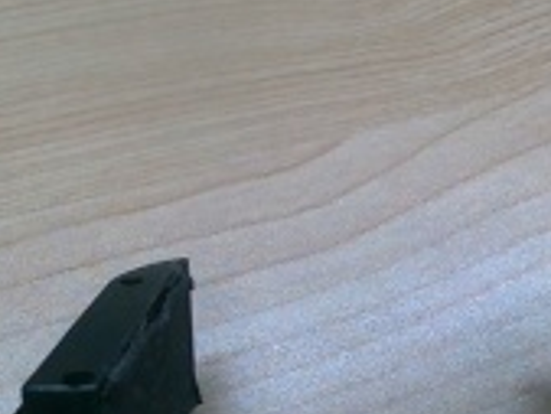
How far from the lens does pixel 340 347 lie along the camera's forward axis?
11.1 cm

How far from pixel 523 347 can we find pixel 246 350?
44 mm

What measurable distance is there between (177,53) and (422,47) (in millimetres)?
50

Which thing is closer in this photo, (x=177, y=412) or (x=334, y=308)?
(x=177, y=412)

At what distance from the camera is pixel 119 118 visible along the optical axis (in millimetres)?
141

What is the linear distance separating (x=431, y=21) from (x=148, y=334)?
0.10 m

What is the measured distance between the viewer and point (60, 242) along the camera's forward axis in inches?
4.91

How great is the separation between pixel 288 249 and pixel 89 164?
41 mm

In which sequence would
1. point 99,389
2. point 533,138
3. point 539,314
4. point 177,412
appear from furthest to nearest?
1. point 533,138
2. point 539,314
3. point 177,412
4. point 99,389

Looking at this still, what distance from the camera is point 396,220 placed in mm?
124

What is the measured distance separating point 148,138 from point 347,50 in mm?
45

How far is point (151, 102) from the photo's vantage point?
0.14m

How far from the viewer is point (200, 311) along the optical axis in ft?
0.38

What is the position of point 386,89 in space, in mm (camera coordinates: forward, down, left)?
(142, -23, -22)

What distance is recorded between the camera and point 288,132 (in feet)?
0.45

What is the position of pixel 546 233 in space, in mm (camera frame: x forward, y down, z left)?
(121, 5, -47)

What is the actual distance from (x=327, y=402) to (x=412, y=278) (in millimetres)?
26

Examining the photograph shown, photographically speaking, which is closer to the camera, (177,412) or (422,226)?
(177,412)

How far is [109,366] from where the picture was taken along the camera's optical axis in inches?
2.67

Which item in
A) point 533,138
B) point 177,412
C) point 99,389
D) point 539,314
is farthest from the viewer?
point 533,138

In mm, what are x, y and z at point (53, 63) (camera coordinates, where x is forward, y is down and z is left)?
(150, -29, 45)

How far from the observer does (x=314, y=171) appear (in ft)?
0.43
